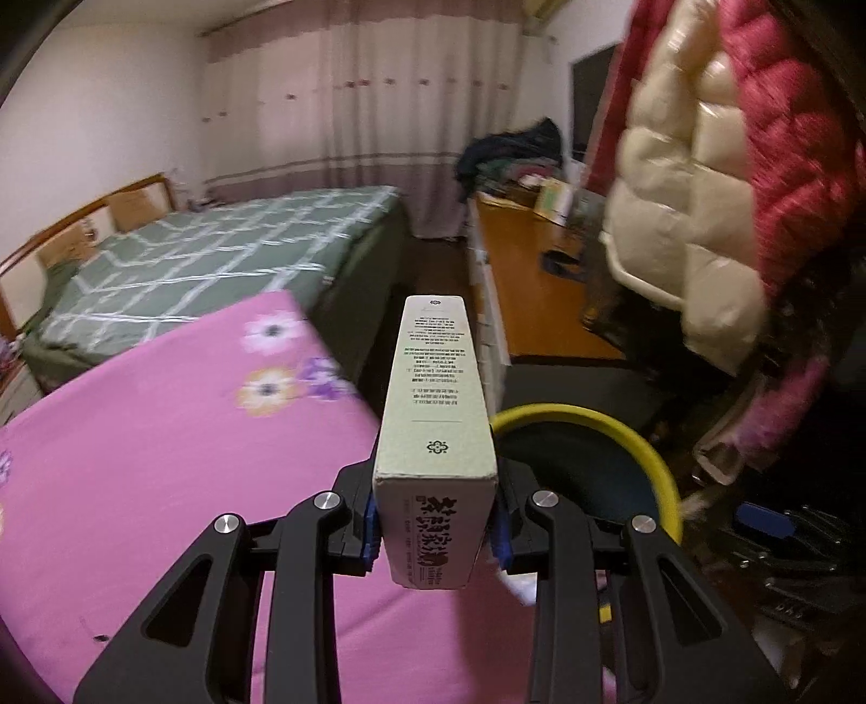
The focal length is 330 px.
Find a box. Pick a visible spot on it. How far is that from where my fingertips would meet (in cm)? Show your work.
Where the fingertips would meet: pixel (429, 443), depth ≈ 13.1 cm
Box: pixel (435, 433), depth ≈ 8.7 cm
Ahead = object depth - fingertip depth = 8.7 - 13.1 = -4.4 cm
Right of the fingertips ≈ 0.2 cm
Down from the fingertips ≈ -1.4 cm
Straight-line distance = √(ahead² + right² + down²) = √((-4.4)² + 0.2² + (-1.4)²) = 4.6 cm
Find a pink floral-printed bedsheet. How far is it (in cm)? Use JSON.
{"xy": [162, 460], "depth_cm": 21.3}
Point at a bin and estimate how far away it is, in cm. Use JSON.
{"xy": [647, 460], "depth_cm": 28.5}
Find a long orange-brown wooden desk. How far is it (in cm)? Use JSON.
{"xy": [519, 271], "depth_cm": 93.8}
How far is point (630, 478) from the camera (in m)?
0.304
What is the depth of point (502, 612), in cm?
15.1
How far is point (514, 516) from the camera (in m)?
0.073
